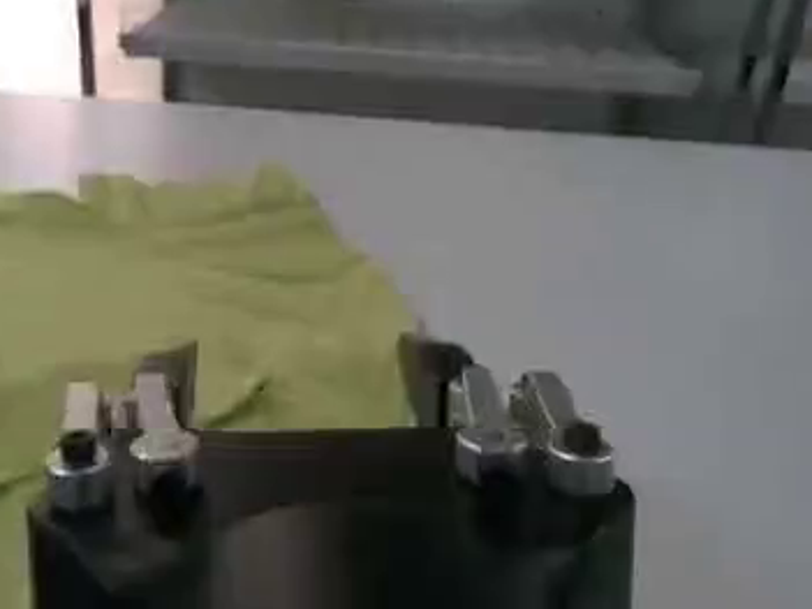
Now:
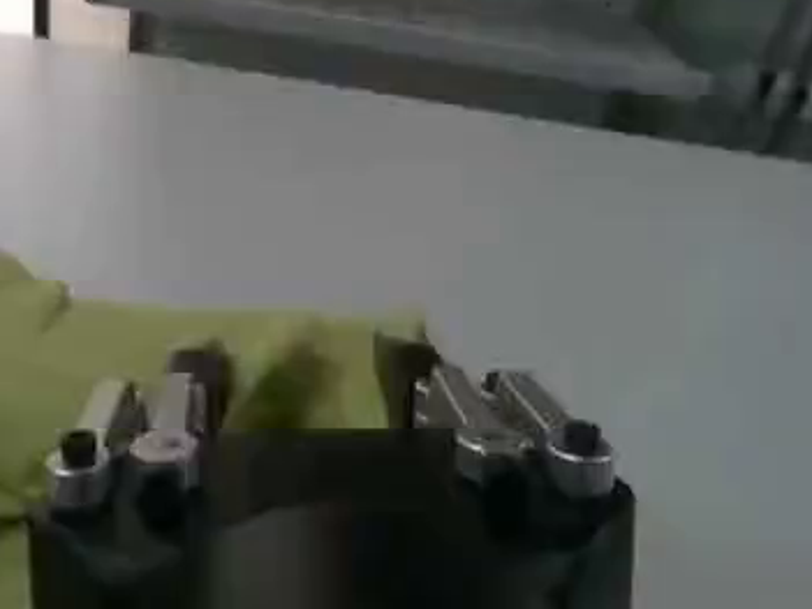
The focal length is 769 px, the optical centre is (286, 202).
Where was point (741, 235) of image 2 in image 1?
[677, 204]
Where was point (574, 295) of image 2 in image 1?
[531, 257]
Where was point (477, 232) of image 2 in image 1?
[458, 218]
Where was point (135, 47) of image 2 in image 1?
[168, 95]
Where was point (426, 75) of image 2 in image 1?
[439, 94]
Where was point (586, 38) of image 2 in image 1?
[581, 47]
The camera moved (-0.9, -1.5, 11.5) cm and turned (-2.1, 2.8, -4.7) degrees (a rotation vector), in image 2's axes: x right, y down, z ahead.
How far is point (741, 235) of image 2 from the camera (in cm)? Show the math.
Match in image 1: (677, 204)
Lens distortion: small
Corrected for the turn = (677, 204) rotated by (2.1, -2.8, 4.7) degrees = (630, 206)
Shift in x = 630 - 741 = -111 px
Pixels from centre = 630 - 286 = 344 px
Depth = (focal length * move right - pixels from centre * move ahead) / shift = (769 * (-0.9) - 344 * 11.5) / (-111) = (-692.1 - 3956) / (-111) = -4648.1 / (-111) = 41.9 cm
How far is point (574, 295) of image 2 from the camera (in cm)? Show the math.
Match in image 1: (531, 257)
Lens distortion: small
Corrected for the turn = (531, 257) rotated by (2.1, -2.8, 4.7) degrees = (486, 246)
Shift in x = 486 - 574 = -88 px
Pixels from centre = 486 - 286 = 200 px
Depth = (focal length * move right - pixels from centre * move ahead) / shift = (769 * (-0.9) - 200 * 11.5) / (-88) = (-692.1 - 2300) / (-88) = -2992.1 / (-88) = 34.0 cm
